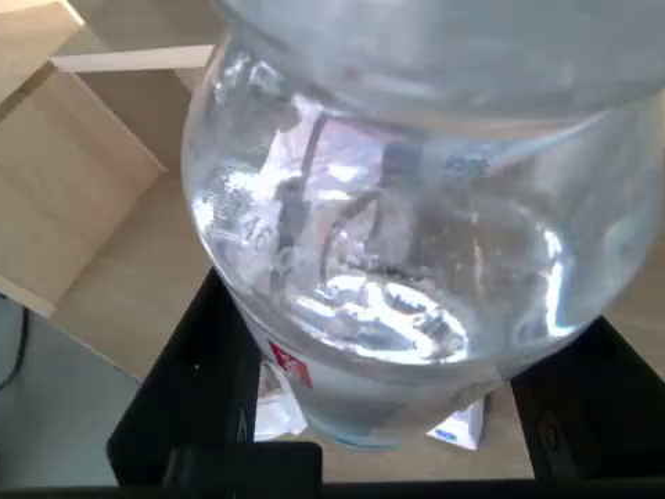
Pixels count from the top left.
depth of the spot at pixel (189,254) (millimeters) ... 717
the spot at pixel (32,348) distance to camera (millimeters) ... 1978
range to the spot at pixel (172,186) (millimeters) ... 850
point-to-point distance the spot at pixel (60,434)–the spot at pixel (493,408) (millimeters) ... 1741
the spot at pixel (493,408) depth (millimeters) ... 423
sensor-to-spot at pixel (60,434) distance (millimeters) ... 1631
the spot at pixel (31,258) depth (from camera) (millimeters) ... 706
